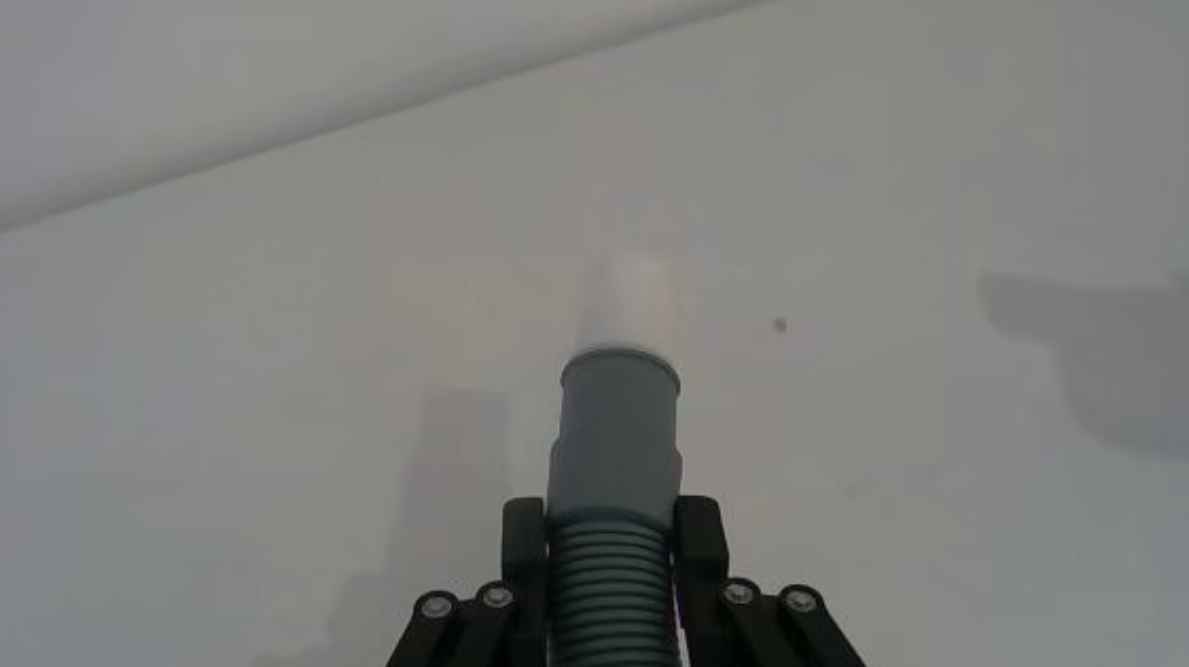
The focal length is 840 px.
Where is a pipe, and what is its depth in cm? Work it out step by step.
Location: (609, 627)
Endpoints: (547, 524), (672, 524)
Size in the image = 672 − 547 = 125 px
Physical size ≈ 2.6 cm
Depth = focal length × physical size ÷ size in the image = 840 × 2.6 ÷ 125 = 17.5 cm
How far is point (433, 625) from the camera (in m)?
0.15
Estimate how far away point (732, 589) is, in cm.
15.9
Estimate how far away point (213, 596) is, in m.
0.22
